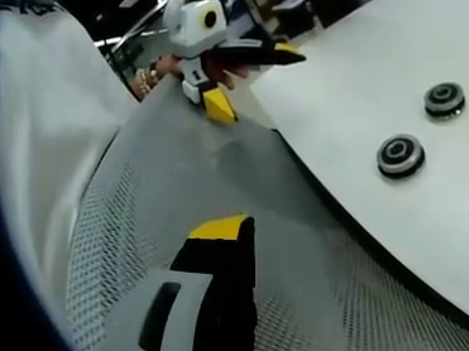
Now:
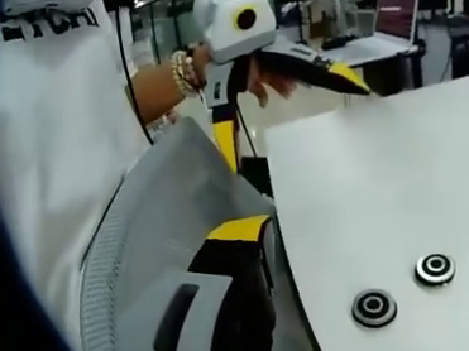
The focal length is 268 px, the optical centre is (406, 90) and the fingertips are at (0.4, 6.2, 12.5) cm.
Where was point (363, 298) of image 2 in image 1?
[386, 147]
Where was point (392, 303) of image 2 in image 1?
[416, 143]
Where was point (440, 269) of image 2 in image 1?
[448, 95]
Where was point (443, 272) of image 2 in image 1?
[451, 97]
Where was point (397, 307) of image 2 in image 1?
[422, 147]
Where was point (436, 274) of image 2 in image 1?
[446, 101]
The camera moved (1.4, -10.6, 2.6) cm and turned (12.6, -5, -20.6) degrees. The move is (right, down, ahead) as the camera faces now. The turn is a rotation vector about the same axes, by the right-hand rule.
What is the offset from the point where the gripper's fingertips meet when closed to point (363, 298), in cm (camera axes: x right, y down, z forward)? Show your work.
Same point in image 1: (386, 147)
Lens distortion: too large to triangulate
Depth ≈ 20.1 cm
Right of the camera ≈ -4.2 cm
Down from the camera ≈ 20.4 cm
Offset = (right, down, depth) - fingertips = (-4.2, 20.4, 20.1) - (0.4, 6.2, 12.5) = (-4.6, 14.2, 7.6) cm
Is that point where the fingertips would close? no
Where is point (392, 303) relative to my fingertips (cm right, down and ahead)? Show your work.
Same point in image 1: (416, 143)
Lens distortion: too large to triangulate
Depth ≈ 19.8 cm
Right of the camera ≈ -1.4 cm
Down from the camera ≈ 20.6 cm
Offset = (right, down, depth) - fingertips = (-1.4, 20.6, 19.8) - (0.4, 6.2, 12.5) = (-1.8, 14.4, 7.3) cm
Is that point where the fingertips would close? no
